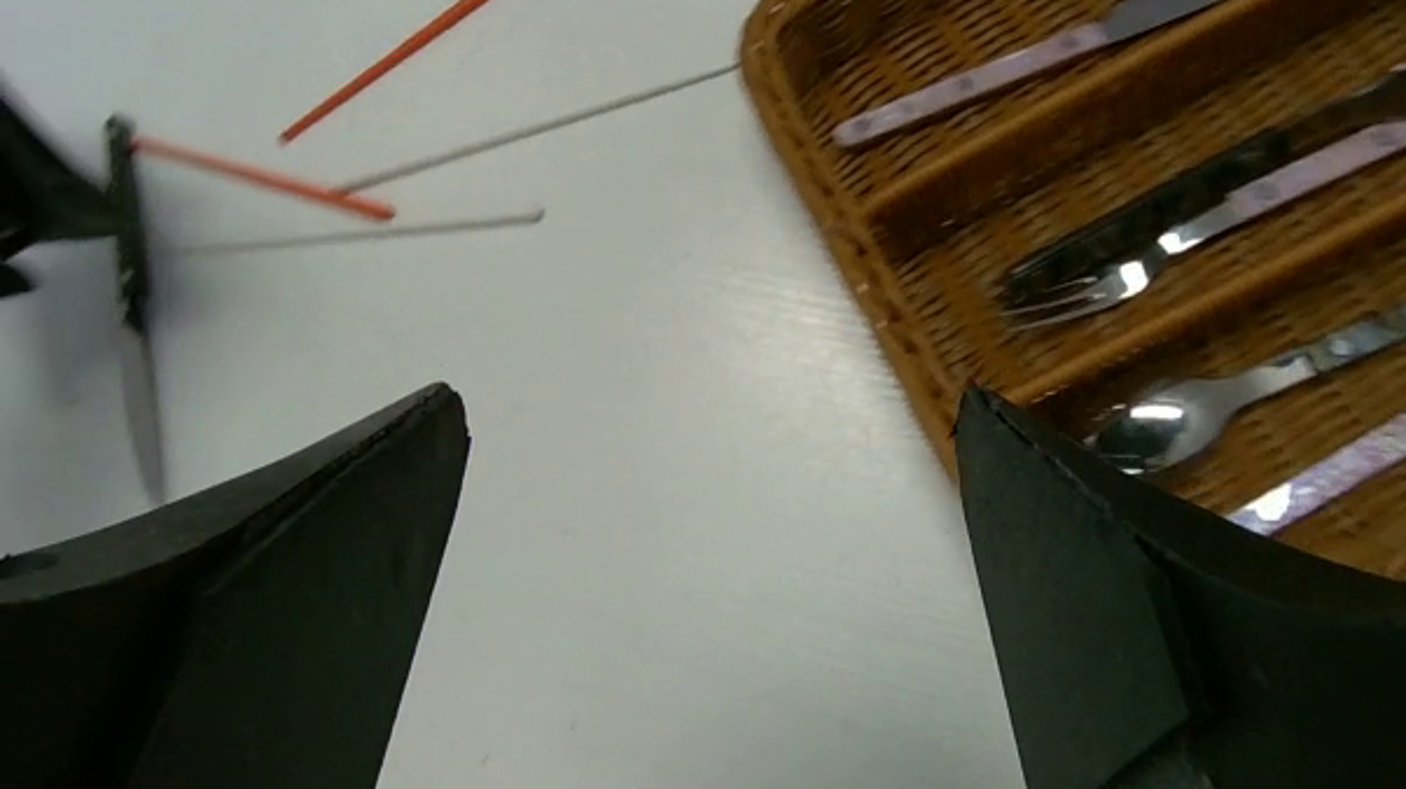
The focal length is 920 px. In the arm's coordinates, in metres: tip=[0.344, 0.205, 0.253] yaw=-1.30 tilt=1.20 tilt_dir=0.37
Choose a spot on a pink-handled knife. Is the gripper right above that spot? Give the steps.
Pink-handled knife: at (1075, 47)
Where the gripper would land: (884, 513)
Error right in the picture ≈ 0.089 m
Error up in the picture ≈ 0.186 m
Picture right, in the arm's axes = (cos(yaw), sin(yaw)) = (cos(-1.30), sin(-1.30)) = (0.267, -0.964)
Picture up, in the arm's axes = (-sin(yaw), cos(yaw)) = (0.964, 0.267)
Move = error right × picture right + error up × picture up = 0.089 × (0.267, -0.964) + 0.186 × (0.964, 0.267) = (0.203, -0.036) m
Goal = tip + move = (0.344, 0.205) + (0.203, -0.036) = (0.547, 0.169) m
Length of the move = √(0.203² + (-0.036)²) = 0.206 m
Lined up (within 0.02 m)? 0.206 ≥ 0.02, so no
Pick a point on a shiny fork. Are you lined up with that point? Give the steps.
Shiny fork: at (1122, 269)
Where the gripper would land: (884, 513)
Error right in the picture ≈ 0.096 m
Error up in the picture ≈ 0.088 m
Picture right, in the arm's axes = (cos(yaw), sin(yaw)) = (cos(-1.30), sin(-1.30)) = (0.267, -0.964)
Picture up, in the arm's axes = (-sin(yaw), cos(yaw)) = (0.964, 0.267)
Move = error right × picture right + error up × picture up = 0.096 × (0.267, -0.964) + 0.088 × (0.964, 0.267) = (0.110, -0.069) m
Goal = tip + move = (0.344, 0.205) + (0.110, -0.069) = (0.454, 0.136) m
Length of the move = √(0.110² + (-0.069)²) = 0.130 m
Lined up (within 0.02 m)? 0.130 ≥ 0.02, so no
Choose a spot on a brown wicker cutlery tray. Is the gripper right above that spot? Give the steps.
Brown wicker cutlery tray: at (806, 36)
Where the gripper would land: (884, 513)
Error right in the picture ≈ -0.020 m
Error up in the picture ≈ 0.191 m
Picture right, in the arm's axes = (cos(yaw), sin(yaw)) = (cos(-1.30), sin(-1.30)) = (0.267, -0.964)
Picture up, in the arm's axes = (-sin(yaw), cos(yaw)) = (0.964, 0.267)
Move = error right × picture right + error up × picture up = -0.020 × (0.267, -0.964) + 0.191 × (0.964, 0.267) = (0.179, 0.070) m
Goal = tip + move = (0.344, 0.205) + (0.179, 0.070) = (0.523, 0.275) m
Length of the move = √(0.179² + 0.070²) = 0.192 m
Lined up (within 0.02 m)? 0.192 ≥ 0.02, so no
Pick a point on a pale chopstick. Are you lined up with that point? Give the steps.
Pale chopstick: at (550, 124)
Where the gripper would land: (884, 513)
Error right in the picture ≈ -0.157 m
Error up in the picture ≈ 0.190 m
Picture right, in the arm's axes = (cos(yaw), sin(yaw)) = (cos(-1.30), sin(-1.30)) = (0.267, -0.964)
Picture up, in the arm's axes = (-sin(yaw), cos(yaw)) = (0.964, 0.267)
Move = error right × picture right + error up × picture up = -0.157 × (0.267, -0.964) + 0.190 × (0.964, 0.267) = (0.141, 0.202) m
Goal = tip + move = (0.344, 0.205) + (0.141, 0.202) = (0.485, 0.407) m
Length of the move = √(0.141² + 0.202²) = 0.246 m
Lined up (within 0.02 m)? 0.246 ≥ 0.02, so no
